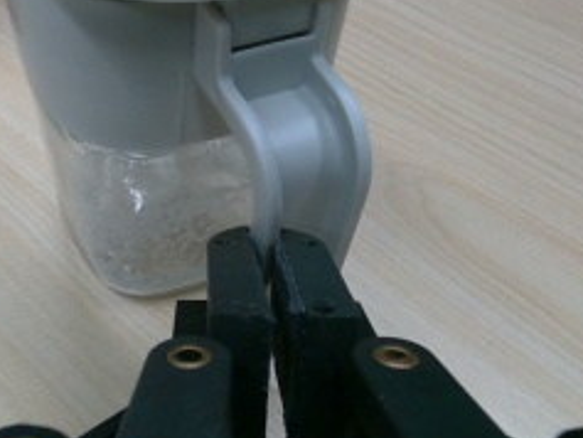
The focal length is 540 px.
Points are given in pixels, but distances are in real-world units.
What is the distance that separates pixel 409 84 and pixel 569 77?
3.31 inches

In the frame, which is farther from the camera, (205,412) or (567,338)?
(567,338)

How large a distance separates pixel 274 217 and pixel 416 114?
0.167 metres

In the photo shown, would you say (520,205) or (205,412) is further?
(520,205)

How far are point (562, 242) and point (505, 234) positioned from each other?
0.070ft

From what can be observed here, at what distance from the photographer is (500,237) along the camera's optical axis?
0.692 feet

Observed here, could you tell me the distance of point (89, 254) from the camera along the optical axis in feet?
0.537

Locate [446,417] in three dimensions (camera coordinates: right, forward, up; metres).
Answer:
(0.017, 0.061, -0.022)

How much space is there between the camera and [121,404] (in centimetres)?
14.6

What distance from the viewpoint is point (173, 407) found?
0.059 m

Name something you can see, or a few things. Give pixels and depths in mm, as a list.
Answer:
- grey handle [311,129]: 102 mm

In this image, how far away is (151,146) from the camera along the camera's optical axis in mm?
107

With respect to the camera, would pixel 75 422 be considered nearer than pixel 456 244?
Yes

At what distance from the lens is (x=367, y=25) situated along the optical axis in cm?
28.4

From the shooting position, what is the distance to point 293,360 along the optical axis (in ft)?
0.259

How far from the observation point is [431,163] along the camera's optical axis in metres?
0.229

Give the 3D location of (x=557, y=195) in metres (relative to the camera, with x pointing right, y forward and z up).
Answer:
(0.104, 0.230, 0.009)

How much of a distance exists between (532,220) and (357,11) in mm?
143
